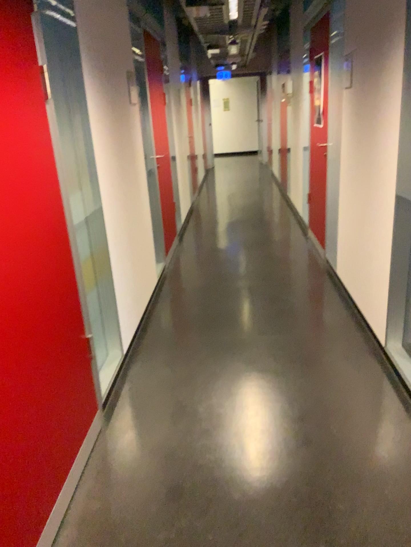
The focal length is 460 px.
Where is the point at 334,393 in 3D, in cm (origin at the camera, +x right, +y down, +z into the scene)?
(67, 65, 236)

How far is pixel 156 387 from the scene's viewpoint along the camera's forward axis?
8.27ft

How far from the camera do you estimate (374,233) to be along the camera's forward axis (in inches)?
101

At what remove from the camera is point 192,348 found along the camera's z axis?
9.51ft

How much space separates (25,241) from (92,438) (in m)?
1.06

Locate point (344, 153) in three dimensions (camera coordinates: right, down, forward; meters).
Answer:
(1.02, -0.83, 3.34)

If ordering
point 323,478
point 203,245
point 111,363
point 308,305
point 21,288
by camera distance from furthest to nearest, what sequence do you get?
point 203,245, point 308,305, point 111,363, point 323,478, point 21,288

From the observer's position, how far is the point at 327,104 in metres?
3.42

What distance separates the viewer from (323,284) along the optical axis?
377cm

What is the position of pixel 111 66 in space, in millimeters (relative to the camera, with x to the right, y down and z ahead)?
(-533, -1152, 2619)

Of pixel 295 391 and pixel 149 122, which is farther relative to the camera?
pixel 149 122

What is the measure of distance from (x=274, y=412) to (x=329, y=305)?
1.37 m

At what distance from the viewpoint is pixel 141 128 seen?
3.77 meters

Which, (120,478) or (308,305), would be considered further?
(308,305)

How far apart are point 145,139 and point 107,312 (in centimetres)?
187

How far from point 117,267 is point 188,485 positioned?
1.28 m

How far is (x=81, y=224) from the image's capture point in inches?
85.4

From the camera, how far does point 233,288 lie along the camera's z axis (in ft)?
12.5

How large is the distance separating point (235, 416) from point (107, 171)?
1.49m

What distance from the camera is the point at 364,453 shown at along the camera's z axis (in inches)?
76.7

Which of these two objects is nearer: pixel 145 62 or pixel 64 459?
pixel 64 459

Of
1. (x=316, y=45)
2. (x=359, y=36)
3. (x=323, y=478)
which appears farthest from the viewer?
(x=316, y=45)

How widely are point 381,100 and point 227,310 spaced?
5.71 ft
